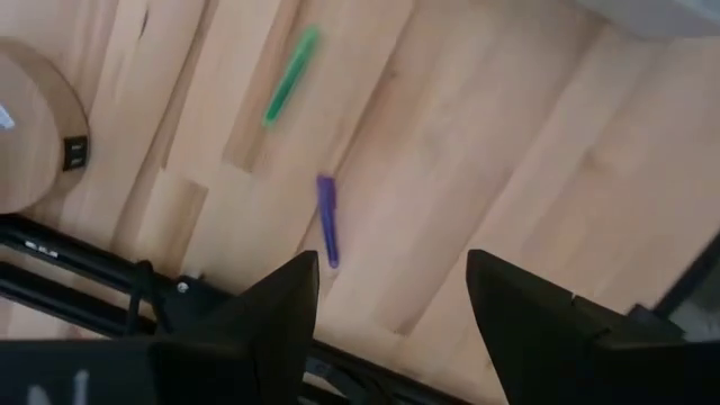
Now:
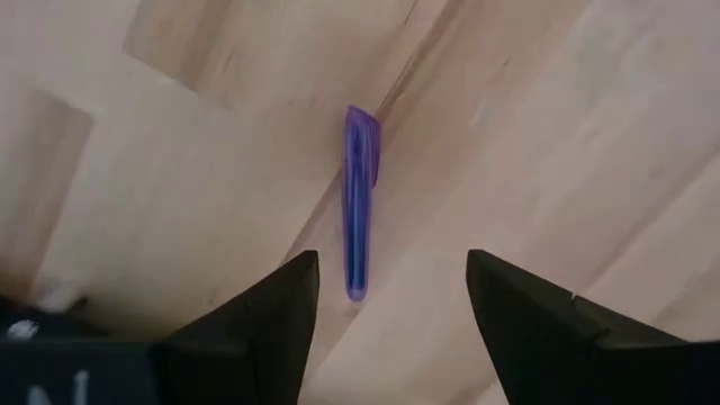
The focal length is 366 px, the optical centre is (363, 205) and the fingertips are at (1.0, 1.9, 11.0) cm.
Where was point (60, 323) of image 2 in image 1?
[197, 283]
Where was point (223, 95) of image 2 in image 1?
[263, 173]
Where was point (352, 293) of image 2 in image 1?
[332, 263]
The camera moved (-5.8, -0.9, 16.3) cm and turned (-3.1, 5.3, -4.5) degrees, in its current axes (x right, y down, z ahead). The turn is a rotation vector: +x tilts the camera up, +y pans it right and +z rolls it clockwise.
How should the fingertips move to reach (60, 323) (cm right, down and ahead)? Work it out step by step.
Match in image 1: (197, 283)
Lens distortion: small
Corrected for the turn = (197, 283) rotated by (3.1, -5.3, 4.5) degrees = (151, 251)
Disparity in x = 151 - 60 = 91 px
Pixels from centre = 151 - 363 = -212 px
Depth = (focal length * move right - pixels from centre * move ahead) / disparity = (366 * (-5.8) - (-212) * 16.3) / 91 = (-2122.8 - (-3455.6)) / 91 = 1332.8 / 91 = 14.6 cm
Right of the camera ≈ -12.3 cm
Down from the camera ≈ 4.8 cm
From the fingertips = (right, down, depth) - fingertips = (-12.3, 4.8, 14.6) - (1.0, 1.9, 11.0) = (-13.3, 2.9, 3.6) cm
Between the fingers? no
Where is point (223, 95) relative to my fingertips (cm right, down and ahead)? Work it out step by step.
Match in image 1: (263, 173)
Lens distortion: small
Corrected for the turn = (263, 173) rotated by (3.1, -5.3, 4.5) degrees = (229, 142)
Disparity in y = 142 - 95 = 47 px
Pixels from centre = 142 - 205 = -63 px
Depth = (focal length * move down - pixels from centre * move ahead) / disparity = (366 * (-0.9) - (-63) * 16.3) / 47 = (-329.4 - (-1026.9)) / 47 = 697.5 / 47 = 14.8 cm
Right of the camera = (x - centre x) * depth / focal length = (223 - 363) * 14.8 / 366 = -5.7 cm
Down from the camera = (y - centre y) * depth / focal length = (95 - 205) * 14.8 / 366 = -4.4 cm
From the fingertips = (right, down, depth) - fingertips = (-5.7, -4.4, 14.8) - (1.0, 1.9, 11.0) = (-6.7, -6.3, 3.8) cm
Between the fingers? no
